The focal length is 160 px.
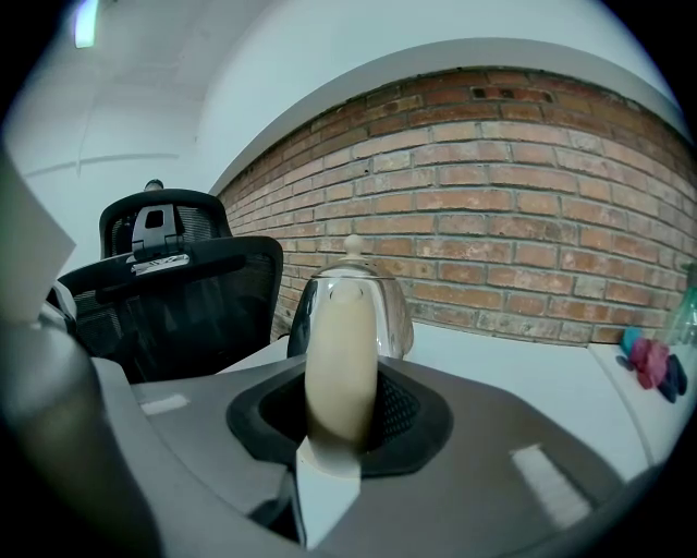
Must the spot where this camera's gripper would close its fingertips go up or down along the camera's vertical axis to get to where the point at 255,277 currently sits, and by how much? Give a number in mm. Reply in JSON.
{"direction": "up", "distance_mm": 40}

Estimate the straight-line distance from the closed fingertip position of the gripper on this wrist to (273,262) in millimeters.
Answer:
338

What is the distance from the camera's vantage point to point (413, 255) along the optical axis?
429mm

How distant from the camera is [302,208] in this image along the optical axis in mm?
639

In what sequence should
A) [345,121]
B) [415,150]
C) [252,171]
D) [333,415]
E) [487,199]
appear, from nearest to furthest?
[333,415] → [487,199] → [415,150] → [345,121] → [252,171]

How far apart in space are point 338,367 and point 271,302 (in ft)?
1.301

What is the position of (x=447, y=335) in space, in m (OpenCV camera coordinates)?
(0.265, 0.165, 0.377)

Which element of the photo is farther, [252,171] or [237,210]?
[237,210]

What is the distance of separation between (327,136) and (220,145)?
875mm

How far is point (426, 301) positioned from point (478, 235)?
217 mm

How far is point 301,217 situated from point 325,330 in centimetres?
64.2

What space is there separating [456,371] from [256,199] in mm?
1115

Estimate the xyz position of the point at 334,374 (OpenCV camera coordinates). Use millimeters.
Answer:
(-5, 52, 76)

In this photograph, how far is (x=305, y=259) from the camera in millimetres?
683

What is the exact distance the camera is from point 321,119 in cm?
49.3

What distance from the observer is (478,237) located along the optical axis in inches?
12.82

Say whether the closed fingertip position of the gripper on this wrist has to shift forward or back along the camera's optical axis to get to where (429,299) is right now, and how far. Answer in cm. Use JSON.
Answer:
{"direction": "forward", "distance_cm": 31.7}

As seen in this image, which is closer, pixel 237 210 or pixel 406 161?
pixel 406 161

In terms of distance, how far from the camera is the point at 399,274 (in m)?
0.462

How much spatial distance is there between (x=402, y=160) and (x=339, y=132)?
0.263 metres

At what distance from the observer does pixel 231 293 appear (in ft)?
1.077

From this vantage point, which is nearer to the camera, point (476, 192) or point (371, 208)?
point (476, 192)

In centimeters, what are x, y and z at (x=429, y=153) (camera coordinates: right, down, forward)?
(21.5, -30.5, 34.3)

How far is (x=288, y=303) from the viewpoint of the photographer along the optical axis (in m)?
0.830

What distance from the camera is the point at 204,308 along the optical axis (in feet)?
0.941

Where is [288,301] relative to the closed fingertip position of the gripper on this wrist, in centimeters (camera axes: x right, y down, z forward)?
(-29.2, 10.0, 72.0)

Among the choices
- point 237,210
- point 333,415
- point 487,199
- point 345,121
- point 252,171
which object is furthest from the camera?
point 237,210
